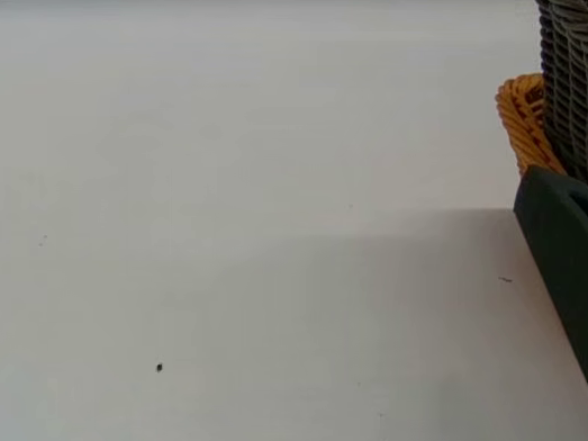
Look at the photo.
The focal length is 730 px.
The camera is separated from the desk near (x=204, y=257) by 42.3 centimetres.
The distance separating the desk near (x=204, y=257) and point (x=395, y=245) is roughly 11.4 centimetres.
Along the camera's viewing axis, point (x=544, y=416) is 35.8 centimetres out.
